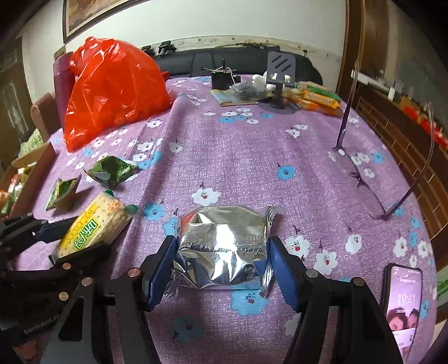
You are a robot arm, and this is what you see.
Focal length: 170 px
measured depth of the silver foil snack pack seen at [224, 246]	10.5 centimeters.
farther of the phone stand seen at [280, 75] and the spot at [242, 261]	The phone stand seen at [280, 75].
the spot at [266, 151] distance from lens	20.7 centimeters.
farther one between the spot at [195, 251] and the spot at [133, 178]	The spot at [133, 178].
3D dist the silver foil snack pack seen at [224, 246] to the phone stand seen at [280, 75]	33.3 centimeters.
foreground pick, the spot at [193, 236] vs the spot at [285, 103]	The spot at [193, 236].
